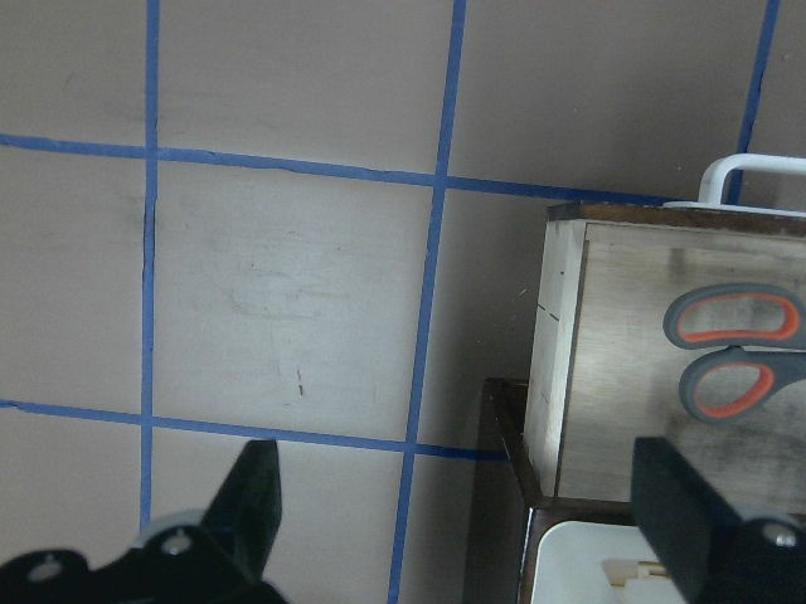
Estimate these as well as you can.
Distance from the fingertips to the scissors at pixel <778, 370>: 0.313 meters.
